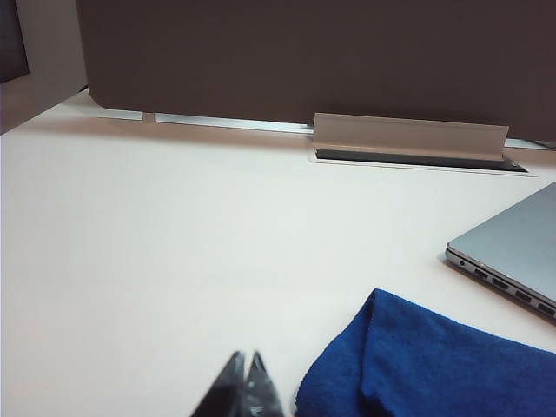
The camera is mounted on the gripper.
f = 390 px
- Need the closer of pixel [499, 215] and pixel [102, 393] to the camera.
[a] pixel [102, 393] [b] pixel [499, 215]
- a
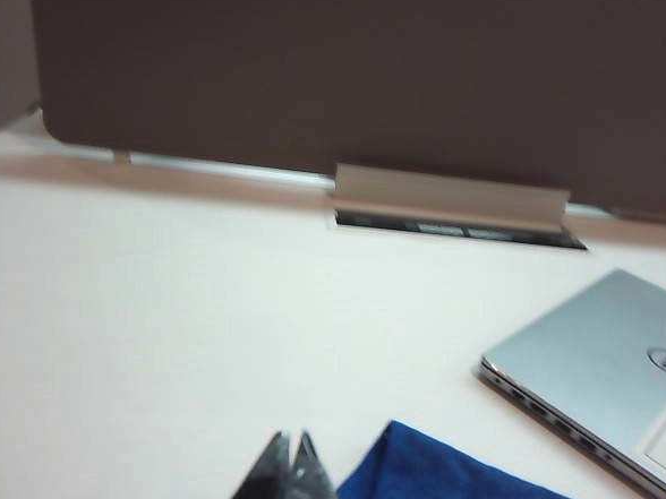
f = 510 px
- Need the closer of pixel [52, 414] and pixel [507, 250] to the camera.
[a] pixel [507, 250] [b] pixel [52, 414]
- b
